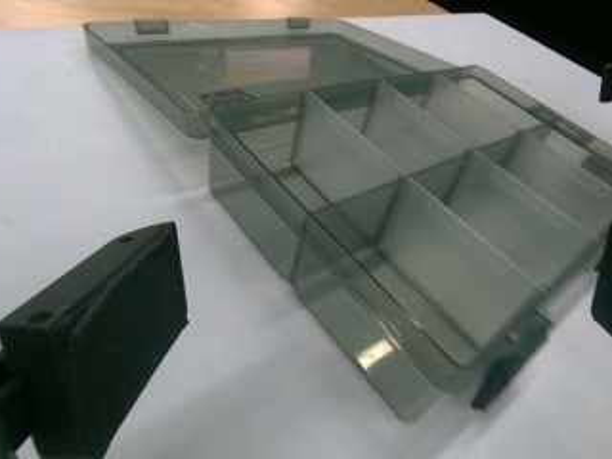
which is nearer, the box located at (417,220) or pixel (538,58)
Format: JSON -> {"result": "box located at (417,220)"}
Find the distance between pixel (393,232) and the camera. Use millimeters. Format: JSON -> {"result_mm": 169}
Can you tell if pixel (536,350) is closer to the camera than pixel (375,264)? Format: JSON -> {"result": true}
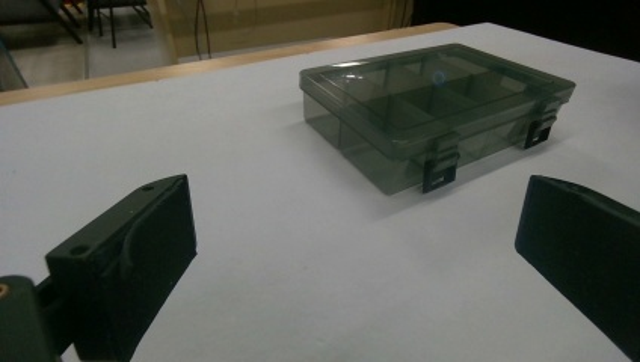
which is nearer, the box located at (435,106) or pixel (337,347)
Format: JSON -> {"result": "pixel (337,347)"}
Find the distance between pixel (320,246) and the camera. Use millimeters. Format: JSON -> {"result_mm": 194}
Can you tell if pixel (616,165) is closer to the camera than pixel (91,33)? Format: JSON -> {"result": true}
